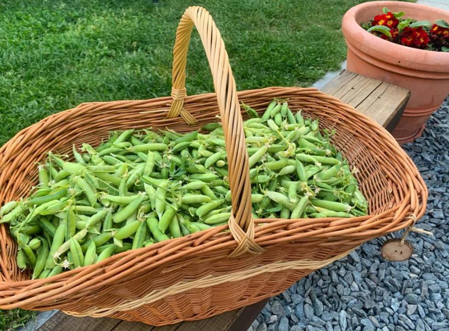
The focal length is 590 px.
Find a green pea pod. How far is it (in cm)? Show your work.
Position in the image: (56, 246)
Edges: (48, 268), (63, 223)
Size in the image = √((63 - 48)² + (268 - 223)²) = 47 px
Real size ≈ 6.9 cm
Depth = focal length · real size / size in the image = 590 · 6.9 / 47 = 86.6 cm
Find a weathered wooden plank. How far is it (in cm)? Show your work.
Position in the image: (369, 96)
Edges: (330, 81), (403, 110)
Size in the image = √((403 - 330)² + (110 - 81)²) = 79 px
Real size ≈ 18.6 cm
Depth = focal length · real size / size in the image = 590 · 18.6 / 79 = 138.9 cm
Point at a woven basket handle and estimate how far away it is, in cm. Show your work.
Position in the image: (225, 112)
Edges: (190, 8), (253, 251)
Size in the image = √((253 - 190)² + (251 - 8)²) = 251 px
Real size ≈ 33.1 cm
Depth = focal length · real size / size in the image = 590 · 33.1 / 251 = 77.8 cm
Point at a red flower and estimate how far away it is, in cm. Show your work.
Position in the image: (414, 37)
Edges: (400, 35), (429, 40)
Size in the image = √((429 - 400)² + (40 - 35)²) = 29 px
Real size ≈ 7.5 cm
Depth = focal length · real size / size in the image = 590 · 7.5 / 29 = 152.6 cm
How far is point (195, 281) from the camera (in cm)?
81.2
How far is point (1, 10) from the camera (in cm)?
204.3
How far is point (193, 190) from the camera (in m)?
0.926
